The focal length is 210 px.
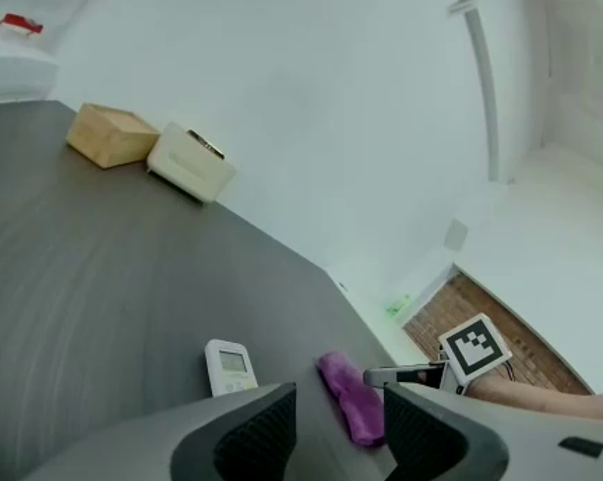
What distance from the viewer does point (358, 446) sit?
0.651 feet

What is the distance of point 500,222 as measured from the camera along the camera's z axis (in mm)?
1244

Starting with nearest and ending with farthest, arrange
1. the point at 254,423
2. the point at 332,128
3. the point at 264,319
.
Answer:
1. the point at 254,423
2. the point at 264,319
3. the point at 332,128

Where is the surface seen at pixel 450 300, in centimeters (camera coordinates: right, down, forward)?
(120.2, 45.3, 139.4)

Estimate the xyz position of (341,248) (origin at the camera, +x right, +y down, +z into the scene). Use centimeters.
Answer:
(19.4, 3.8, 102.5)

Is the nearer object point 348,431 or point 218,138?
point 348,431

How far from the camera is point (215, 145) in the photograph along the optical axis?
62.2cm

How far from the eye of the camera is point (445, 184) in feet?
3.569

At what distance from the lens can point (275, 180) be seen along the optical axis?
74.7cm

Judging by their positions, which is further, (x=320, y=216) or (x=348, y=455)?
(x=320, y=216)

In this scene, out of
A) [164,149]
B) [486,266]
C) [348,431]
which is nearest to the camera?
[348,431]

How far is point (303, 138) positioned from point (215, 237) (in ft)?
1.478

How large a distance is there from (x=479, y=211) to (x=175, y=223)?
1865 millimetres

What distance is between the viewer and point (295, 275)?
26.34 inches

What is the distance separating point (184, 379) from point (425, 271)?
66.54 inches

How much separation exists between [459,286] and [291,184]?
1.554 meters

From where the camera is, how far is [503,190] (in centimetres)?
128.4

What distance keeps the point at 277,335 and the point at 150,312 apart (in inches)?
7.78

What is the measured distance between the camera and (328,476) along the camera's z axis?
0.139 meters

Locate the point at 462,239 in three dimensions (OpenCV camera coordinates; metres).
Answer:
(1.204, -0.058, 1.324)

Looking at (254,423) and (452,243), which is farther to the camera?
(452,243)

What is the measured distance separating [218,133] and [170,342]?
602mm

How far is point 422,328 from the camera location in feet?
4.701
